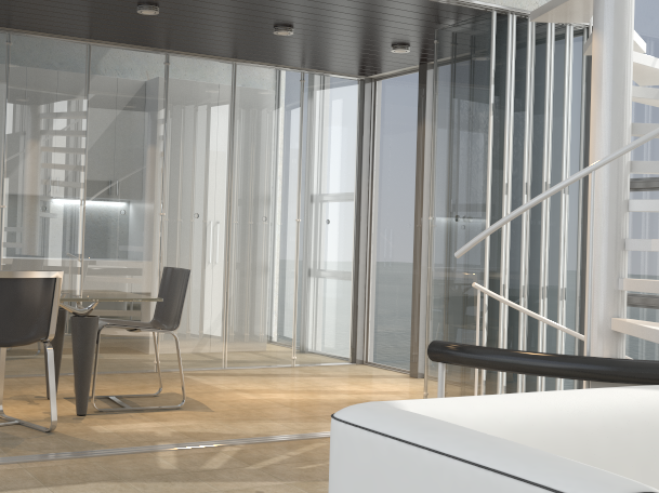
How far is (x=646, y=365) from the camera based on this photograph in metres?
3.94

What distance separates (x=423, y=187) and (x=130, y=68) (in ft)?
8.75

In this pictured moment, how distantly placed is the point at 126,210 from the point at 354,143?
93.5 inches

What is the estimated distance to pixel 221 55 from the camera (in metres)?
8.09

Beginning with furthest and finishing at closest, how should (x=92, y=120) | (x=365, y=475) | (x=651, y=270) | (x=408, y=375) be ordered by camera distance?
(x=408, y=375)
(x=92, y=120)
(x=651, y=270)
(x=365, y=475)

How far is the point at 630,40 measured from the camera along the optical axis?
196 inches

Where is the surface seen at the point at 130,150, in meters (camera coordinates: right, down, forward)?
(-1.64, -0.79, 7.78)

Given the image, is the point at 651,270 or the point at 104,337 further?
the point at 104,337

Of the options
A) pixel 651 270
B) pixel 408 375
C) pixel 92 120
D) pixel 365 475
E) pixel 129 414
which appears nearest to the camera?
pixel 365 475

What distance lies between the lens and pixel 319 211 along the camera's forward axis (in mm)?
8799

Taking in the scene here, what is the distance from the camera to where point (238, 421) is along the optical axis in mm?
5980

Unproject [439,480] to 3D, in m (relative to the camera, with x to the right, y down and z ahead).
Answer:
(0.24, 0.51, 2.11)

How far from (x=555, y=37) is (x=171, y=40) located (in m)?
2.92

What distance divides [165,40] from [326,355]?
3.23 meters

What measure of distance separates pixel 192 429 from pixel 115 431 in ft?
1.49

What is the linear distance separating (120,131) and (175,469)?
3.82 metres

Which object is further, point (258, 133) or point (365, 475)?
point (258, 133)

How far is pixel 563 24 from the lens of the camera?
670 cm

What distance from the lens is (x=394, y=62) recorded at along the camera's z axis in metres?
8.24

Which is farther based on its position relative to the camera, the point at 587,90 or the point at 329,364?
the point at 329,364

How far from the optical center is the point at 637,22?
660 cm

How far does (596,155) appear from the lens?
5.01m

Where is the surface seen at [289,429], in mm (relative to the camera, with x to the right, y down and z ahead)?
(-243, 1099, 5782)
